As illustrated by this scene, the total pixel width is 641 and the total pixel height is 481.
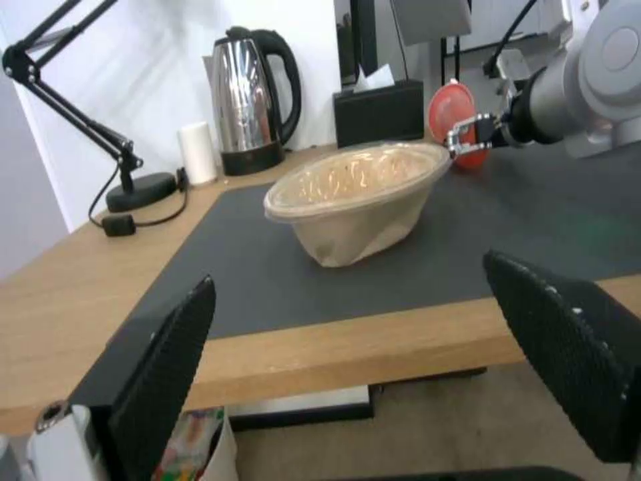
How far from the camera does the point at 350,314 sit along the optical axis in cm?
27.6

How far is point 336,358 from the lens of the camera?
0.782ft

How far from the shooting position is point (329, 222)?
29.6 centimetres

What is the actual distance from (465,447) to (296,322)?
0.96 meters

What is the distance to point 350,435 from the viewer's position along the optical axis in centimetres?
109.6

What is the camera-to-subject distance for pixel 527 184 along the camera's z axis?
429mm

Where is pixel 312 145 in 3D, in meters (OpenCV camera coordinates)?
(-0.022, -0.194, 0.855)

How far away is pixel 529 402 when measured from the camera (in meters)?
1.09

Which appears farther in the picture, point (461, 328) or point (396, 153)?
point (396, 153)

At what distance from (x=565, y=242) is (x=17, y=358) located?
0.54 m

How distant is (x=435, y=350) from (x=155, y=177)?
2.326 feet

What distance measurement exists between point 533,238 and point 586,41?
0.13 meters

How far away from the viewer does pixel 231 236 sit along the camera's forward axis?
0.47 metres

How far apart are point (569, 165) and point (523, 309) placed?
481mm

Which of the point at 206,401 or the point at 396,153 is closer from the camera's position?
the point at 206,401

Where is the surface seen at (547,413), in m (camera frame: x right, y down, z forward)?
(0.743, 0.416, 1.048)

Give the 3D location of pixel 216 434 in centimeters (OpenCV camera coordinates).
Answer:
(-28.0, 38.5, 86.8)

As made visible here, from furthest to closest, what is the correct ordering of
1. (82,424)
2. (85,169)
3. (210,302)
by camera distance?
(85,169), (210,302), (82,424)

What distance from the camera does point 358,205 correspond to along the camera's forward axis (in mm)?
280

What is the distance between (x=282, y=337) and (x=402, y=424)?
0.98 meters

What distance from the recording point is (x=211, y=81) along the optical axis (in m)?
0.71

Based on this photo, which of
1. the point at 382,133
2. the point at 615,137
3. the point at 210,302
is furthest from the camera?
the point at 382,133

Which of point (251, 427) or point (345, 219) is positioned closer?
point (345, 219)
